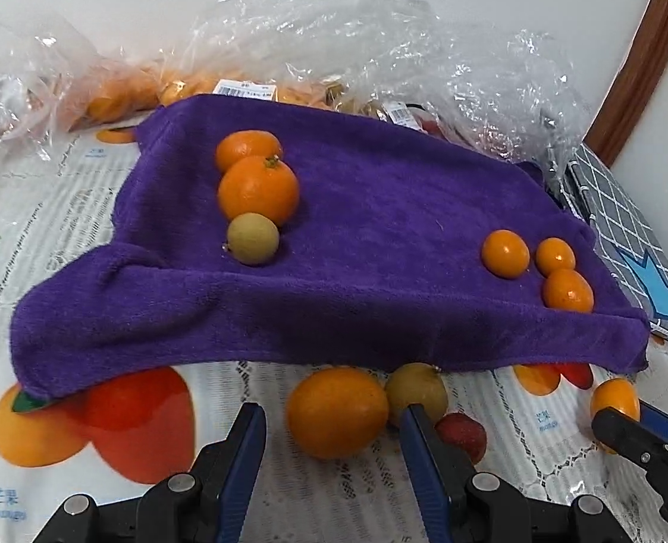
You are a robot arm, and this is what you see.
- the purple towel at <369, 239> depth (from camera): 8.6 inches.
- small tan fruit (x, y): <253, 239>
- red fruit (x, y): <461, 430>
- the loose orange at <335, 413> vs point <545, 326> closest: The loose orange at <335, 413>.
